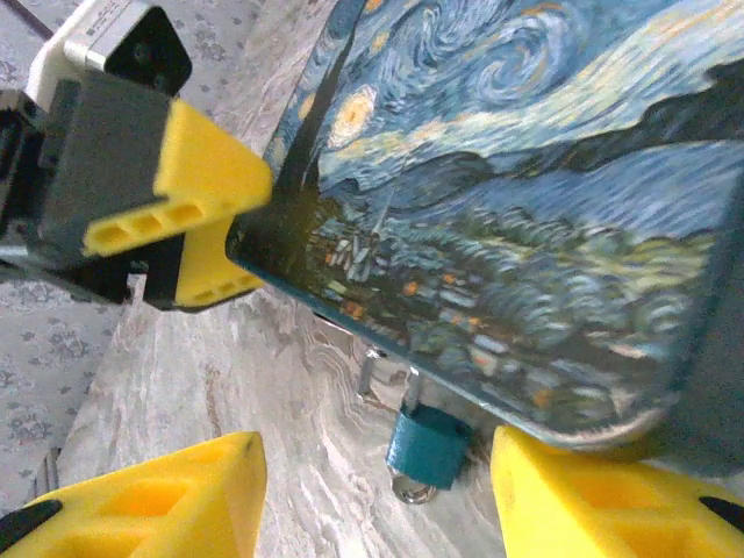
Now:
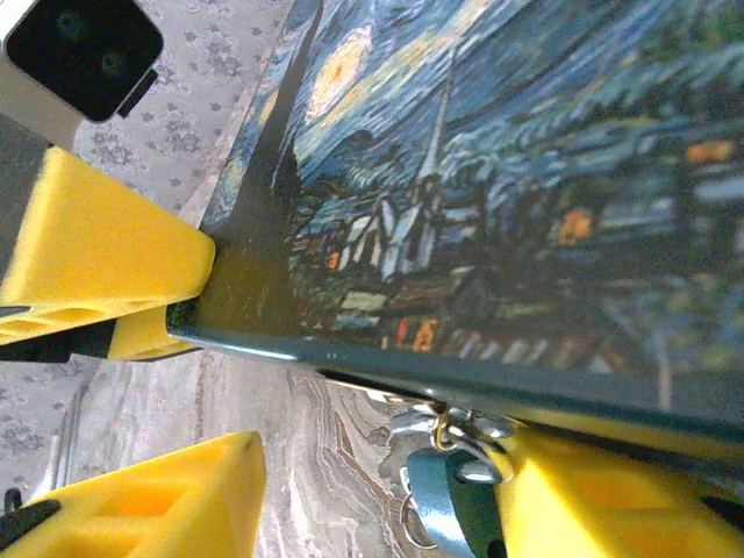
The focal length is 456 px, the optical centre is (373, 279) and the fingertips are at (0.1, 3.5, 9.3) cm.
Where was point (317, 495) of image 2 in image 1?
[351, 440]
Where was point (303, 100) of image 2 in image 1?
[329, 122]
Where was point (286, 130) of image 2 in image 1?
[316, 141]
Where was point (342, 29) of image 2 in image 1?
[361, 77]
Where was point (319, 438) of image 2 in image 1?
[344, 398]
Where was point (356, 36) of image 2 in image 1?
[367, 94]
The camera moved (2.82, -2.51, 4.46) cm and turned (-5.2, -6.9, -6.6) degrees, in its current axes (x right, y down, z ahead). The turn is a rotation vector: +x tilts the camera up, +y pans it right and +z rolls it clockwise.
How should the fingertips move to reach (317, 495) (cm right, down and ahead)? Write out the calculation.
In image 1: (351, 440)
Lens distortion: small
Corrected for the turn = (351, 440) rotated by (5.2, 6.9, 6.6) degrees = (390, 394)
Parallax in y = 394 - 495 = -101 px
Pixels from centre = 394 - 279 = 115 px
Depth = (focal length · move down - pixels from centre · move ahead) / parallax = (456 · (-2.51) - 115 · 4.46) / (-101) = (-1144.56 - 512.9) / (-101) = -1657.46 / (-101) = 16.4 cm
Right of the camera = (x - centre x) · depth / focal length = (317 - 373) · 16.4 / 456 = -2.0 cm
Down from the camera = (y - centre y) · depth / focal length = (495 - 279) · 16.4 / 456 = 7.8 cm
From the fingertips = (right, down, depth) - fingertips = (-2.0, 7.8, 16.4) - (0.1, 3.5, 9.3) = (-2.1, 4.3, 7.1) cm
Between the fingers? no
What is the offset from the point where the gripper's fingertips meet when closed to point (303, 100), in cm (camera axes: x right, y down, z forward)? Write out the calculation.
In image 1: (329, 122)
Lens distortion: small
Corrected for the turn = (329, 122) rotated by (5.2, 6.9, 6.6) degrees = (405, 73)
Parallax in x = 405 - 303 = 102 px
Pixels from centre = 405 - 373 = 32 px
Depth = (focal length · move right - pixels from centre · move ahead) / parallax = (456 · 2.82 - 32 · 4.46) / 102 = (1285.92 - 142.72) / 102 = 1143.2 / 102 = 11.2 cm
Right of the camera = (x - centre x) · depth / focal length = (303 - 373) · 11.2 / 456 = -1.7 cm
Down from the camera = (y - centre y) · depth / focal length = (100 - 279) · 11.2 / 456 = -4.4 cm
From the fingertips = (right, down, depth) - fingertips = (-1.7, -4.4, 11.2) - (0.1, 3.5, 9.3) = (-1.8, -7.9, 1.9) cm
Between the fingers? no
